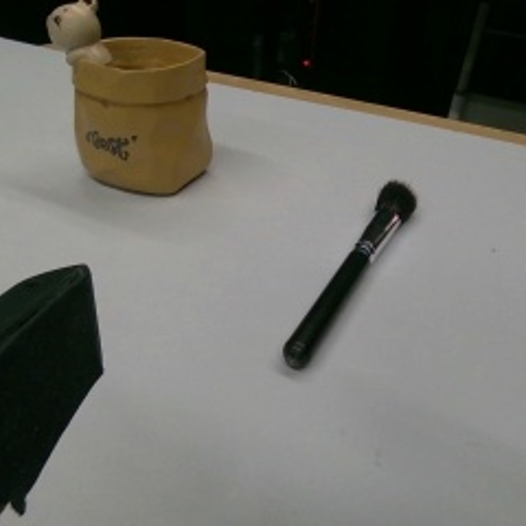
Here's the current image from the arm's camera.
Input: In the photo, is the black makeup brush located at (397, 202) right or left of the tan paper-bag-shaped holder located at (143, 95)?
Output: right
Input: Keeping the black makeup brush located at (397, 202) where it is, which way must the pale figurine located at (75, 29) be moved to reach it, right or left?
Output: right
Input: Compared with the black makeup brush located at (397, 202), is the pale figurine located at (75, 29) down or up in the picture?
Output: up
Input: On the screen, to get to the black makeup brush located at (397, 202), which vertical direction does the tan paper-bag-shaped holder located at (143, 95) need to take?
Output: down
